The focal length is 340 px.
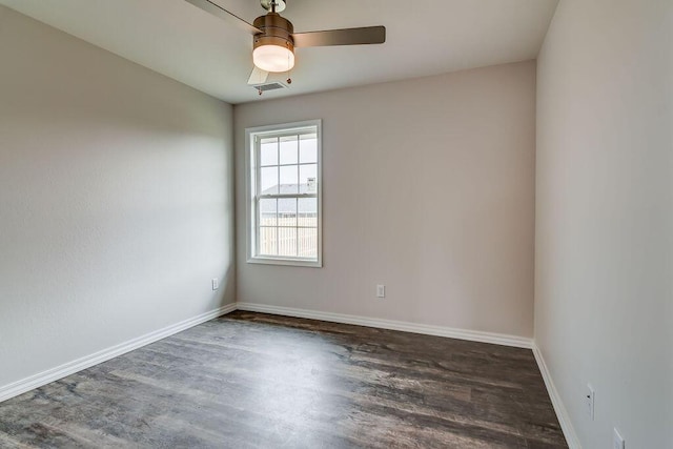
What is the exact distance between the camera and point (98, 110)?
8.68ft

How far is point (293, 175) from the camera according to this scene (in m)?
3.85

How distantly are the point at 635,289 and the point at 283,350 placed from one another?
2.42m

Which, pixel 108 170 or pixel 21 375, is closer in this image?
pixel 21 375

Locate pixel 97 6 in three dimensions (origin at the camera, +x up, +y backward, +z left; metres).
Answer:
(1.37, -2.12, 1.51)

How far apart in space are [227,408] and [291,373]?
0.54m

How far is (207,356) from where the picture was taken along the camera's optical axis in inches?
108

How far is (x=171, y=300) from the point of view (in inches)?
130

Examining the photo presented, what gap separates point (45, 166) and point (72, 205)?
307 millimetres

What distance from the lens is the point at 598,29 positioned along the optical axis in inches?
54.1

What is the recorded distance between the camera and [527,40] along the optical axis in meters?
2.51

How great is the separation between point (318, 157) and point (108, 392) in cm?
264

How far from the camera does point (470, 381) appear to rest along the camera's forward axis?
2.32 meters

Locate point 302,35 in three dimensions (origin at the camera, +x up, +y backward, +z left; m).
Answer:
(1.02, -1.82, 0.18)

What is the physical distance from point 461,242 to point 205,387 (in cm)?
236

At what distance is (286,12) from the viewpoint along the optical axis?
2154mm

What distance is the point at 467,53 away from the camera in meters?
2.72

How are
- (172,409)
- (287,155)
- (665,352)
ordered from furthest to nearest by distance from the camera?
(287,155) > (172,409) > (665,352)

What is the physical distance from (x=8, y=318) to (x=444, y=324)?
3282mm

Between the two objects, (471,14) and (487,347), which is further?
(487,347)

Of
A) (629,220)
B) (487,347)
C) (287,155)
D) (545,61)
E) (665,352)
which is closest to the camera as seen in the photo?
(665,352)

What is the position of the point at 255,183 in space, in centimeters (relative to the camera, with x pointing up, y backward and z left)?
(49, -404, 98)

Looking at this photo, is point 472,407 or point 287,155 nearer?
point 472,407
